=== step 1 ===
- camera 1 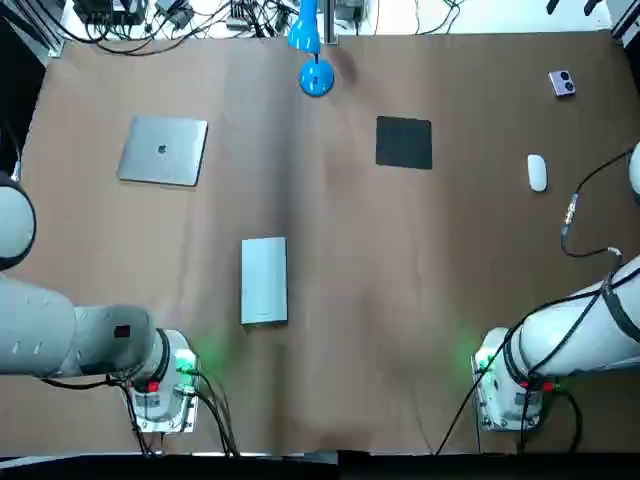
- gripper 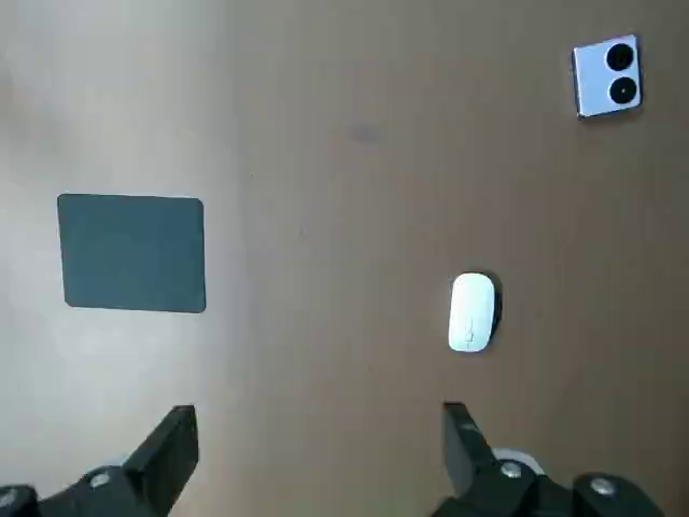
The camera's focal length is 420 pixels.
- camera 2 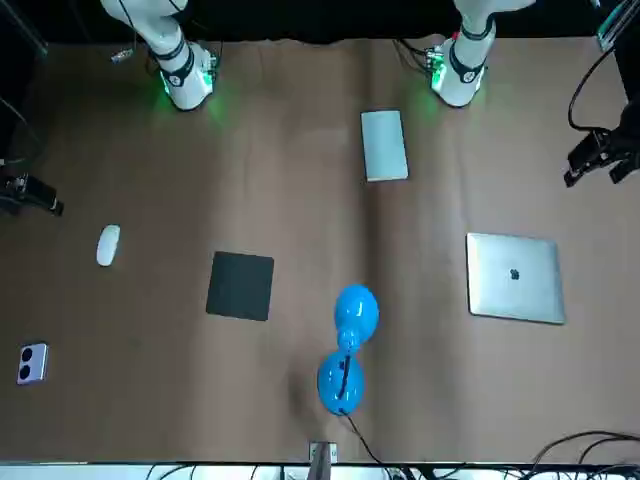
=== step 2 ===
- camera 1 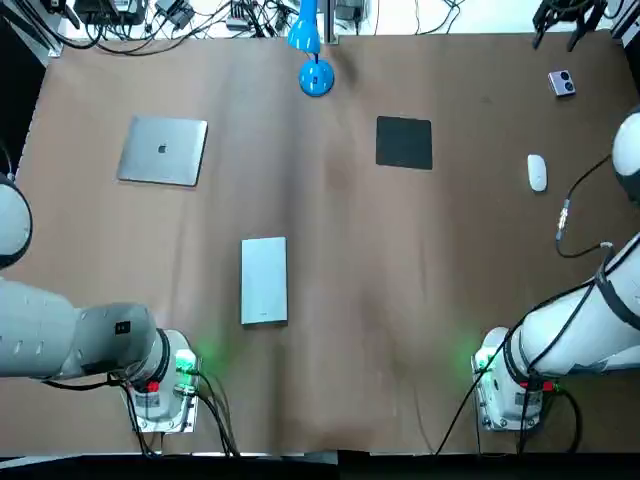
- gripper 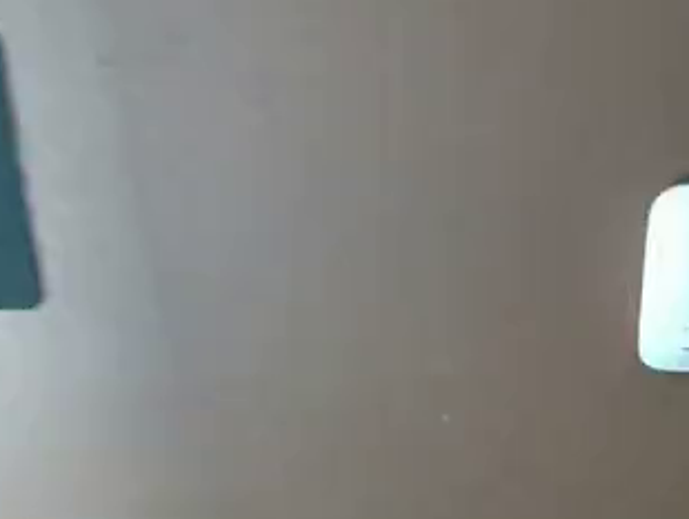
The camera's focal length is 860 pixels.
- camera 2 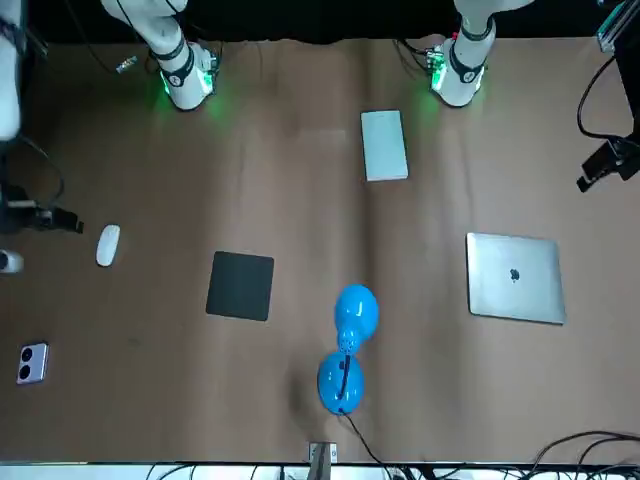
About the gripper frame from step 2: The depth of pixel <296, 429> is 54.9 centimeters.
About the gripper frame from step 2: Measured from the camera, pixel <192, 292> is 52.6 centimeters away.
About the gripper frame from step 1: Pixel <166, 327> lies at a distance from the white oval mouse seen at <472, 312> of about 43.7 centimeters.
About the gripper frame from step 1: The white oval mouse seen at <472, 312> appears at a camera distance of 57.0 centimeters.
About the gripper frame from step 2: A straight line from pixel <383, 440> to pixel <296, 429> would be 5.5 centimeters long.
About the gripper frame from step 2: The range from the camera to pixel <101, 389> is 55.4 centimeters.
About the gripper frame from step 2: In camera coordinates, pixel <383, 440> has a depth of 54.4 centimeters.
